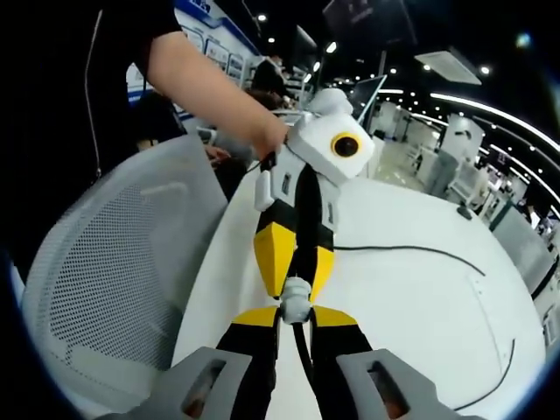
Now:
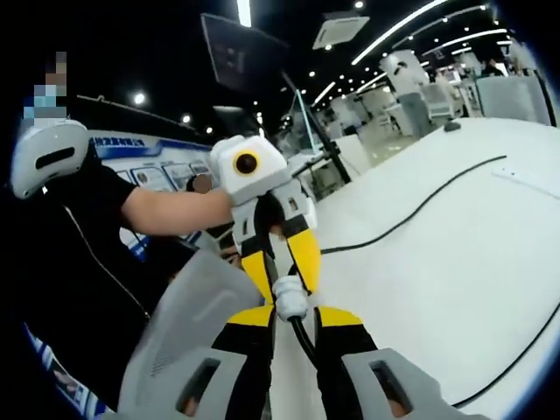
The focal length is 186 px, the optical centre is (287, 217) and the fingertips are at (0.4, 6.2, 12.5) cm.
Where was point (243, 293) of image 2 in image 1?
[197, 195]
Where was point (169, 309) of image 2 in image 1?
[124, 177]
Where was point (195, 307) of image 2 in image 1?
[146, 184]
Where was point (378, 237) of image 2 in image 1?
[353, 248]
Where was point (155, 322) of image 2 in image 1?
[102, 185]
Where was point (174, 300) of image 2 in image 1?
[134, 171]
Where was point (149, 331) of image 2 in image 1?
[91, 192]
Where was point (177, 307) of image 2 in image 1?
[132, 179]
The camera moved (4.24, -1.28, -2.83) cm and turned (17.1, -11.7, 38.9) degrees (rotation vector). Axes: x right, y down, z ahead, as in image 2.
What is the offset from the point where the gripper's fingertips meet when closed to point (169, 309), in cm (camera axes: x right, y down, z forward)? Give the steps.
Same point in image 1: (124, 177)
Lens distortion: too large to triangulate
Depth by eye: about 23.4 cm
Right of the camera: about -19.6 cm
Down from the camera: about 15.3 cm
From the fingertips = (right, down, depth) - fingertips = (-19.6, 15.3, 23.4) - (0.4, 6.2, 12.5) = (-20.0, 9.1, 10.9) cm
Would the fingertips close on that exact spot? no
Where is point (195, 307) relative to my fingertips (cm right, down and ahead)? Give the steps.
Same point in image 1: (146, 184)
Lens distortion: too large to triangulate
Depth by eye: about 26.4 cm
Right of the camera: about -15.9 cm
Down from the camera: about 15.6 cm
From the fingertips = (right, down, depth) - fingertips = (-15.9, 15.6, 26.4) - (0.4, 6.2, 12.5) = (-16.3, 9.4, 13.9) cm
Would the fingertips close on that exact spot? no
